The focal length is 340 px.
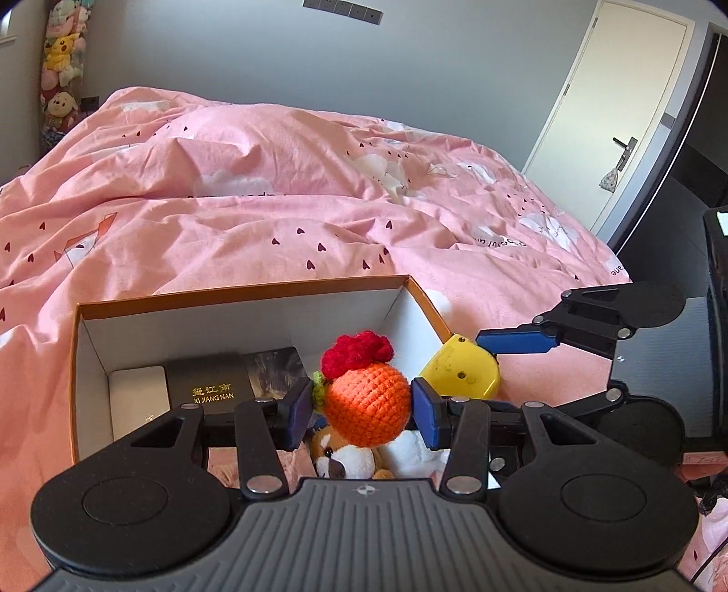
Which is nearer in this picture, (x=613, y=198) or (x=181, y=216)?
(x=181, y=216)

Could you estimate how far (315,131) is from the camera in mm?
597

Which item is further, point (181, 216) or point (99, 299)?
point (181, 216)

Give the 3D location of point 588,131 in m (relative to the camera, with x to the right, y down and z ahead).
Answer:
(1.551, -1.191, 1.758)

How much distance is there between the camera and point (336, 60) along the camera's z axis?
154.9 cm

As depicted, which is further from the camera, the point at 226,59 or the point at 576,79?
the point at 576,79

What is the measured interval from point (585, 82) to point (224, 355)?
2767 mm

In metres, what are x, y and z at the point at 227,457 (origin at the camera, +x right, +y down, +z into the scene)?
(-0.097, 0.109, 0.209)

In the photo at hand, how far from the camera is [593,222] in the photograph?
1852 millimetres

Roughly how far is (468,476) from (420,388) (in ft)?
0.221

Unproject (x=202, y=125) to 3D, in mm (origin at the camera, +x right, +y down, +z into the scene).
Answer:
(-308, -337, 527)

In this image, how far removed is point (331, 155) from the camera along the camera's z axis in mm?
593

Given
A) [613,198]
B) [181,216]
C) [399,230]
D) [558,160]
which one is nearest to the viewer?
[181,216]

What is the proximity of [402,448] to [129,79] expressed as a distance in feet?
6.949

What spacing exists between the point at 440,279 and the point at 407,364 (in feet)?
0.412

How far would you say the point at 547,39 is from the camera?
62.60 inches

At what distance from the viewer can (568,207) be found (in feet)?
6.648

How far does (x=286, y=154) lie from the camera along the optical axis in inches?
21.24

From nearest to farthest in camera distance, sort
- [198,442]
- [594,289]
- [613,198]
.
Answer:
[198,442] < [594,289] < [613,198]

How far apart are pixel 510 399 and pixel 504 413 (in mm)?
247

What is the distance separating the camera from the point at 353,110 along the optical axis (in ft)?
5.914

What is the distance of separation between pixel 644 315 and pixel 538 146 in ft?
8.797

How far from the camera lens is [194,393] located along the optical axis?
0.255 metres
